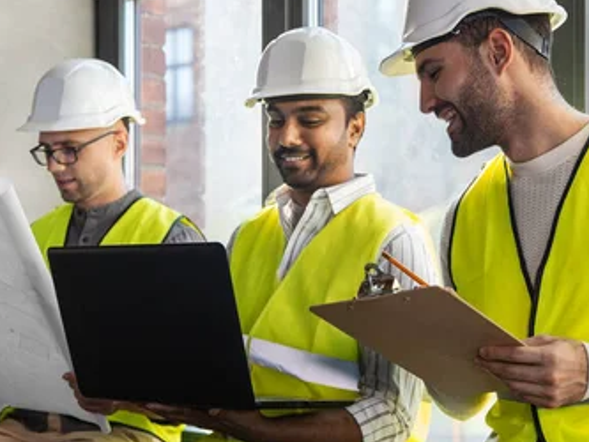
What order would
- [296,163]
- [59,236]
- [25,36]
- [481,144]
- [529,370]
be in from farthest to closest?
[25,36] → [59,236] → [296,163] → [481,144] → [529,370]

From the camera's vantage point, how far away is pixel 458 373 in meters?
1.72

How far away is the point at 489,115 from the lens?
196cm

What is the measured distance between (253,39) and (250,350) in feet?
4.16

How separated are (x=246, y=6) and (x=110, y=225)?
0.87m

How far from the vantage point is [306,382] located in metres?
2.22

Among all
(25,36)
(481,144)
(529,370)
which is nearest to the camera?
(529,370)

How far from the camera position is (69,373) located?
2329mm

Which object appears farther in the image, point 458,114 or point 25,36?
point 25,36

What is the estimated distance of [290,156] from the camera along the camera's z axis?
7.79ft

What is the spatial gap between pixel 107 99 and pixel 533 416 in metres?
1.51

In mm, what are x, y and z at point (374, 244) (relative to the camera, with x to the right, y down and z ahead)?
(155, 46, 2210)

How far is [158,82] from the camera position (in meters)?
3.54

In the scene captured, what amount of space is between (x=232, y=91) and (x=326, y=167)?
3.37 feet

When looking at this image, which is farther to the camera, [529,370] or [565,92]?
[565,92]

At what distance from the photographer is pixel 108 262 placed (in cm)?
195

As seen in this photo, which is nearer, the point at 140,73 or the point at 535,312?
the point at 535,312

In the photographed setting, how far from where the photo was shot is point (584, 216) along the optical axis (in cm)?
181

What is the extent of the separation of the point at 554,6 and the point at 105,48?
1.94 meters

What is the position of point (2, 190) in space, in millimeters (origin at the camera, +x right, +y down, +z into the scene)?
(-520, -55, 2061)

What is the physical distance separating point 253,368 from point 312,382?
0.55 ft

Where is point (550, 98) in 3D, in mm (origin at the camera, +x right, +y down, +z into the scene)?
(444, -213, 1964)

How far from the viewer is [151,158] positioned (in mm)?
3578
